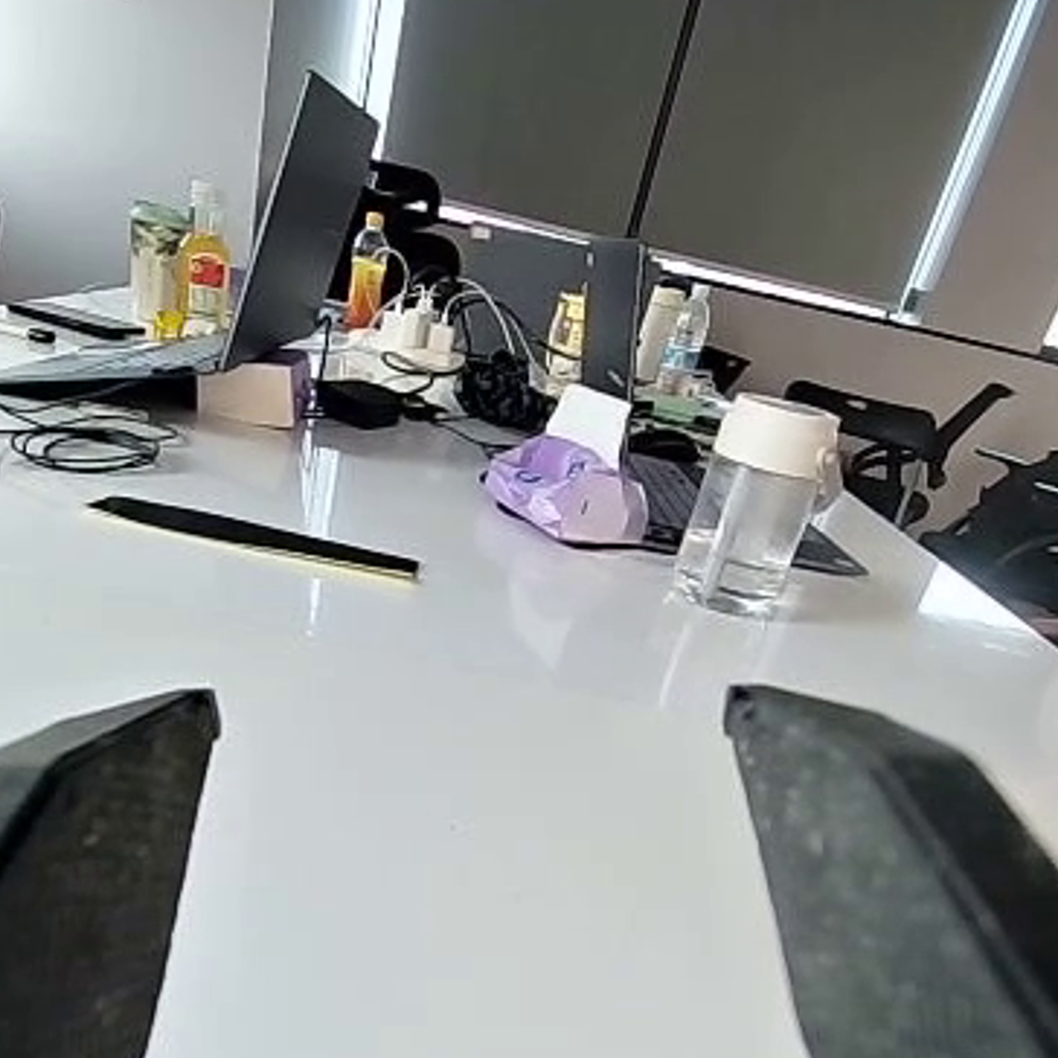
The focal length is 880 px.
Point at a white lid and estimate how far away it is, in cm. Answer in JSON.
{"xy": [774, 434], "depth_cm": 61.0}
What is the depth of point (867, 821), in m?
0.07
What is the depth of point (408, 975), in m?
0.28
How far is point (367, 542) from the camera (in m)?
0.64
